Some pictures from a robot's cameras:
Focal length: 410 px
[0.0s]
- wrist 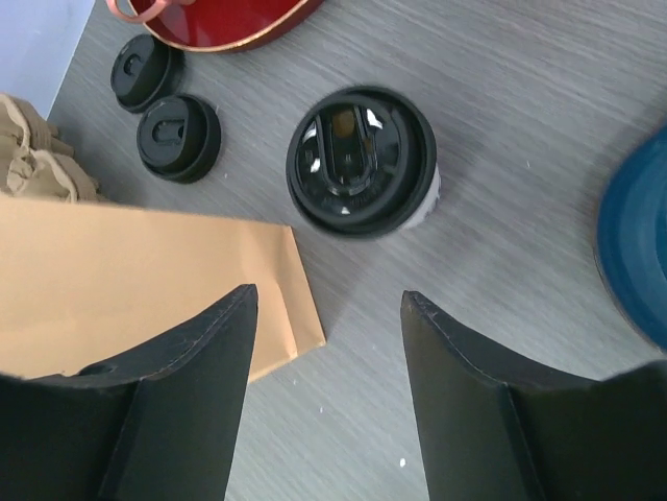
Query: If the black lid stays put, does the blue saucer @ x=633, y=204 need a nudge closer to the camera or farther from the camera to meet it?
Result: Farther
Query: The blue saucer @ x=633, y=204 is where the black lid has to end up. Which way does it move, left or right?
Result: Right
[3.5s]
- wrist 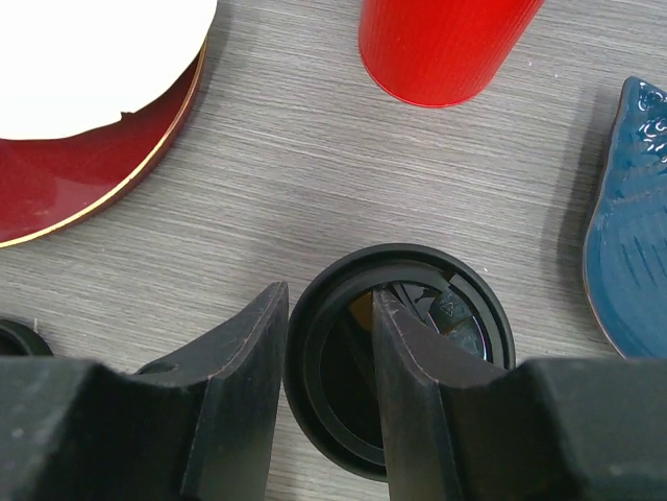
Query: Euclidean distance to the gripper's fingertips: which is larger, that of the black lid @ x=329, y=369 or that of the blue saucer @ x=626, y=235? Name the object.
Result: The blue saucer
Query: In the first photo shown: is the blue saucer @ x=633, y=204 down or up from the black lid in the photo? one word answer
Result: Down
